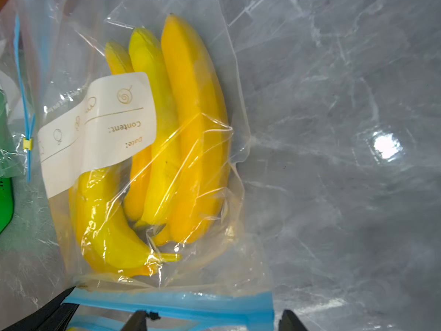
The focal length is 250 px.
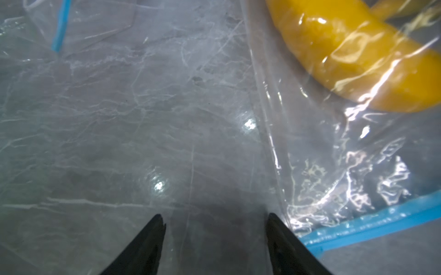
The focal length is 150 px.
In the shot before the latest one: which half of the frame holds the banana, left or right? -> Left
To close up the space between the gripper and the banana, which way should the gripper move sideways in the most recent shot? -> Right
